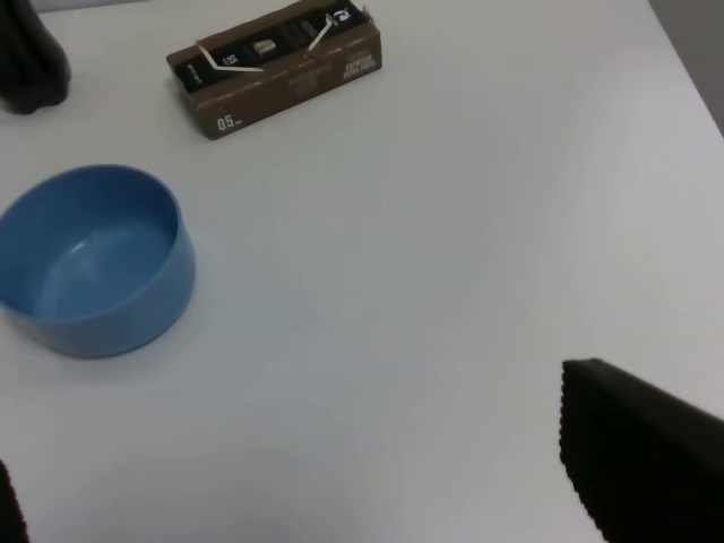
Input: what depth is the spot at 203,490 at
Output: The distance between the camera and the spot at 203,490 comes out to 344 mm.
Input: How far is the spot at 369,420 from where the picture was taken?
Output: The image puts the spot at 369,420 at a depth of 360 mm.
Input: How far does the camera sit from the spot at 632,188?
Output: From the look of it, the spot at 632,188 is 447 mm from the camera.
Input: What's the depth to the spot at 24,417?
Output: The depth of the spot at 24,417 is 377 mm.
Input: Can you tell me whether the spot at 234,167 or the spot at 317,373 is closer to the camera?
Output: Of the spot at 234,167 and the spot at 317,373, the camera is closer to the spot at 317,373.
